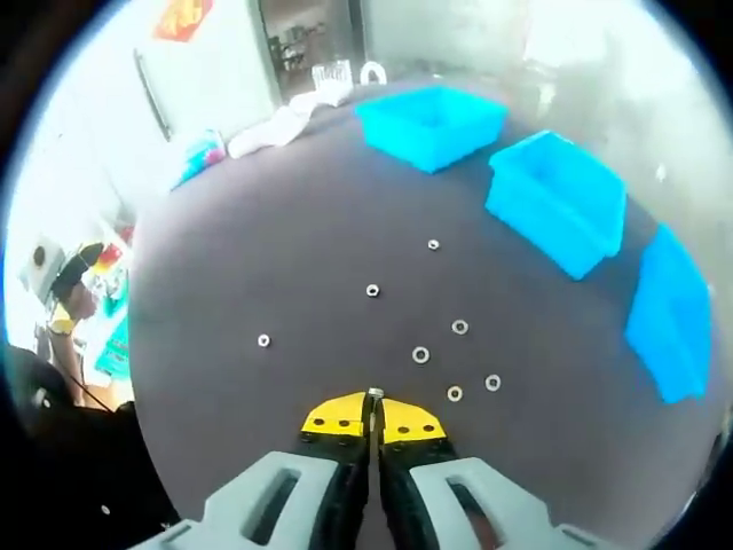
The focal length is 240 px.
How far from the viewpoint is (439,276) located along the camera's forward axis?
0.16m

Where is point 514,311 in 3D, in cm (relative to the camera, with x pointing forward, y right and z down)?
(14.4, 9.0, 1.9)

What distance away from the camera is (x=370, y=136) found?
25.1 cm

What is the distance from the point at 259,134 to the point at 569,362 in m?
0.45

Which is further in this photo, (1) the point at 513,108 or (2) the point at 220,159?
(1) the point at 513,108

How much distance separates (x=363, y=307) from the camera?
0.15 m

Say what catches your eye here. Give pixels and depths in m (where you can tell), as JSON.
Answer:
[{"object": "screw", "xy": [373, 395]}, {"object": "dark table", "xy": [229, 287], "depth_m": 0.173}]

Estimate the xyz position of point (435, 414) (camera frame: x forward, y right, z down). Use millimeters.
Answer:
(118, 31, 73)

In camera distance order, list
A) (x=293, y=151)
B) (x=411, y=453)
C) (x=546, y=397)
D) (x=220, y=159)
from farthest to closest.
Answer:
(x=220, y=159)
(x=293, y=151)
(x=546, y=397)
(x=411, y=453)

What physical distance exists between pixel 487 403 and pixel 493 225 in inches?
5.45

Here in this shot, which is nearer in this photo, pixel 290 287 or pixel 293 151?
pixel 290 287

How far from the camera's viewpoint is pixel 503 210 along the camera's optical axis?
17.9 cm

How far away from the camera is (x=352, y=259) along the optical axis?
0.17m

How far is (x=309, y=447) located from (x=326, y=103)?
0.51 meters

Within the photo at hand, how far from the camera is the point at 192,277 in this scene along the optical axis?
18.3 centimetres

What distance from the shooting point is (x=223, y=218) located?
221mm

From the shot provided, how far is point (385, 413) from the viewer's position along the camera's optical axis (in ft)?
0.29

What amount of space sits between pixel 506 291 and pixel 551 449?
4.49 inches
